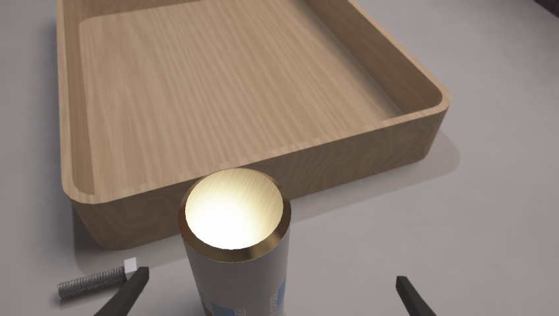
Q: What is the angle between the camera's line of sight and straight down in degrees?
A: 42
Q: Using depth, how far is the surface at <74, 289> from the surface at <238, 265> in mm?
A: 172
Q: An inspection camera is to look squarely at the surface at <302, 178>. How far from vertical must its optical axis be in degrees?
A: 90
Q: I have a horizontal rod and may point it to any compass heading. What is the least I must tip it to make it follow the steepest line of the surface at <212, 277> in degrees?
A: 90
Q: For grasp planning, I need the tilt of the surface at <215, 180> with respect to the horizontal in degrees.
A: 0
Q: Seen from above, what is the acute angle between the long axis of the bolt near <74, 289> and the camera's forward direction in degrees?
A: 70
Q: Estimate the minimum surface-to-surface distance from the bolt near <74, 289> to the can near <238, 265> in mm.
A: 52
